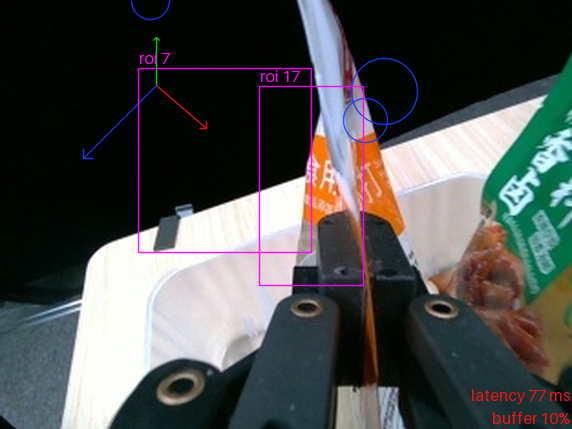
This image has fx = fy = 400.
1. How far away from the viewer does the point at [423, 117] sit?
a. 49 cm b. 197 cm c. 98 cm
c
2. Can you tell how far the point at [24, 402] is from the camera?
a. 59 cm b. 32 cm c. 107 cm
c
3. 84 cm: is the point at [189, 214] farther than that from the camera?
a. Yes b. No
b
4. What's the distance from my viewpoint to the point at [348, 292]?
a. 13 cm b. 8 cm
b
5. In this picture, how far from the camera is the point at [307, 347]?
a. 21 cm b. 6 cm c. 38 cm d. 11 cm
b
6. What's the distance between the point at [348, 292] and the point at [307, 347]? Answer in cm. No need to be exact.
2 cm
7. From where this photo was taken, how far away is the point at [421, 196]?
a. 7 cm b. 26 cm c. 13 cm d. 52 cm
b
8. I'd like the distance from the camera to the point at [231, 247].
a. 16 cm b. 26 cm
b
